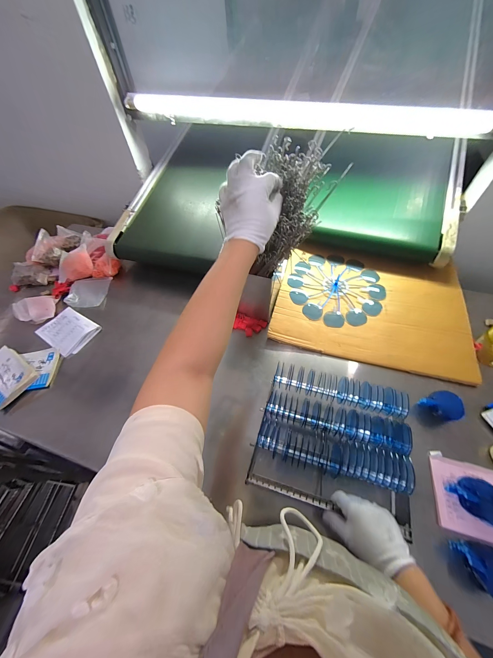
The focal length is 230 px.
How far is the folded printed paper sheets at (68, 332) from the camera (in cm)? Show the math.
Edges: (83, 315), (52, 347)
Real size: about 15.0 cm
Size in pixels = sqrt((83 - 52)^2 + (347 - 315)^2) = 45 px
Depth = focal length * real size / size in pixels = 230 * 15.0 / 45 = 76.7 cm
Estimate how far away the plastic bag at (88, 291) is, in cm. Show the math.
Edges: (64, 302), (112, 278)
Real size: about 20.2 cm
Size in pixels = sqrt((112 - 64)^2 + (302 - 278)^2) = 54 px
Depth = focal length * real size / size in pixels = 230 * 20.2 / 54 = 86.0 cm
